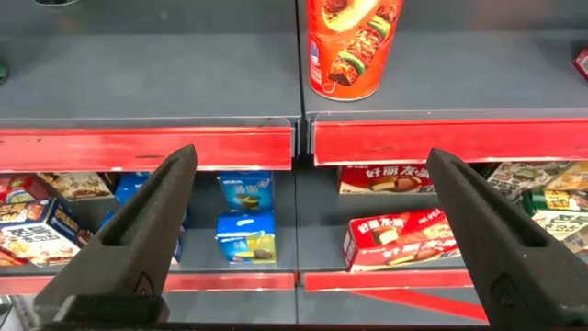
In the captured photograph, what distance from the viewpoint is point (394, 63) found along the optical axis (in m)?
0.307

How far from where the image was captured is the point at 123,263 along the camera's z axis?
7.1 cm

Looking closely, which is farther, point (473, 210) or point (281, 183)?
point (281, 183)

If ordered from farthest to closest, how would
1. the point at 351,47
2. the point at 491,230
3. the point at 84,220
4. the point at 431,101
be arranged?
the point at 84,220
the point at 431,101
the point at 351,47
the point at 491,230

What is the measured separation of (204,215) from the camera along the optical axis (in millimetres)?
667

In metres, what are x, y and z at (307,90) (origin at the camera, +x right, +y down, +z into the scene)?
(0.013, -0.070, 0.282)

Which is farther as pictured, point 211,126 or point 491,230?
point 211,126

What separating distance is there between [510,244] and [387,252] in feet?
1.581

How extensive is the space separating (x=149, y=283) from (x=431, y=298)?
2.959ft

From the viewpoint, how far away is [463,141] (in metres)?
0.268

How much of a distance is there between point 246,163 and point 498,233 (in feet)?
0.714

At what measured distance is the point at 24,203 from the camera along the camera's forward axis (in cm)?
50.3

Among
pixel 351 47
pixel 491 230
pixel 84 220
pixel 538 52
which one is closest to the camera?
pixel 491 230

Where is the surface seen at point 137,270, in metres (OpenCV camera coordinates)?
(-0.039, 0.026, 0.075)

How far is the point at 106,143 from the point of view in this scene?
26.2cm

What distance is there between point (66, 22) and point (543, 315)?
19.60 inches

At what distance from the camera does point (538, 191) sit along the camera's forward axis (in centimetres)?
51.9

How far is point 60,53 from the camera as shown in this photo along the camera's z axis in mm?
328

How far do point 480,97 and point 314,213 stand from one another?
0.448 metres

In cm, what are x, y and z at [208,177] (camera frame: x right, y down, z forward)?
(-20.5, 3.1, 72.1)

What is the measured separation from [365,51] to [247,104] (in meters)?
0.110

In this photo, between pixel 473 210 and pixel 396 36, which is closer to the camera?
pixel 473 210

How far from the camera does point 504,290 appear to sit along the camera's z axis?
0.259ft
